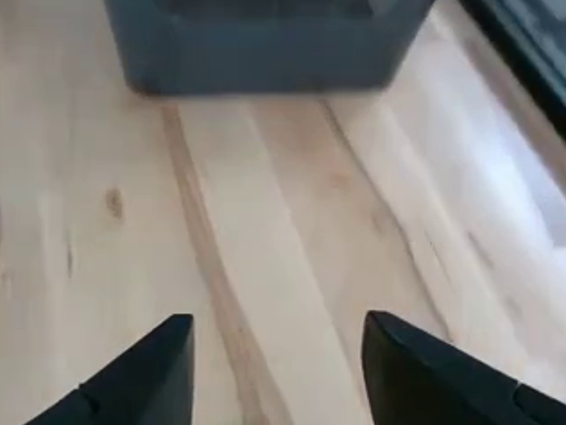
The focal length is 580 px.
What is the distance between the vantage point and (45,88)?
35.7cm

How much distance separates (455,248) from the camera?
0.323 m

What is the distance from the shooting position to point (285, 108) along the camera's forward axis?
371 mm

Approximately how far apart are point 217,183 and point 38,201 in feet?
0.323

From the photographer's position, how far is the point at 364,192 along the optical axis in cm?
33.8

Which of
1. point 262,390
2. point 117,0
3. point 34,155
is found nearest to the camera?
point 262,390

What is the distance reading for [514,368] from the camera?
28.4 cm

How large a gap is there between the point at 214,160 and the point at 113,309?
10.8 cm

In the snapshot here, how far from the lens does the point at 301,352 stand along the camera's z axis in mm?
276

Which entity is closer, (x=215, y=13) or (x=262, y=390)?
(x=262, y=390)

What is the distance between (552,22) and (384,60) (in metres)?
1.821

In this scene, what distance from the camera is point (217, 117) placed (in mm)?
359

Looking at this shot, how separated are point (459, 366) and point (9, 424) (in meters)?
0.222

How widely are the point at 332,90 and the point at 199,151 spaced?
0.098 m

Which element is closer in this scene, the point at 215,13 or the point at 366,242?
the point at 366,242

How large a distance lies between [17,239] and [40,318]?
49 millimetres

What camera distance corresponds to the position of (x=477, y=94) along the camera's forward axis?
1.303 ft

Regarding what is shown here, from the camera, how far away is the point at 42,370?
0.834 ft

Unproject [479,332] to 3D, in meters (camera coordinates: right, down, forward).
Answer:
(0.096, 0.060, 0.294)

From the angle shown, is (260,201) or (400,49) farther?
(400,49)

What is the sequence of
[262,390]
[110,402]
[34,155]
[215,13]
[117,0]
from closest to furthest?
[110,402] → [262,390] → [117,0] → [34,155] → [215,13]

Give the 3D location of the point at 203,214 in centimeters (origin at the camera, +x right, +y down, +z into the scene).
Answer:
(-4.4, 0.1, 31.6)

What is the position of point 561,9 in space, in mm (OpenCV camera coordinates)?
(888, -647, 1977)
